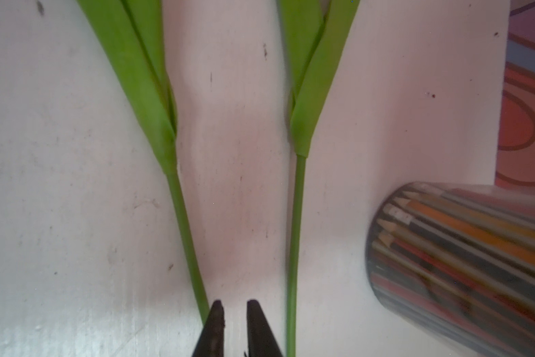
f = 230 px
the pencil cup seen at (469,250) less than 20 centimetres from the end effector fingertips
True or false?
true

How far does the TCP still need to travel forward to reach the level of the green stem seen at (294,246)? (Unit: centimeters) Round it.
About 3 centimetres along the axis.

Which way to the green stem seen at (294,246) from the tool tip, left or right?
right

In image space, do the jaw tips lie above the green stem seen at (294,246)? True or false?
False.

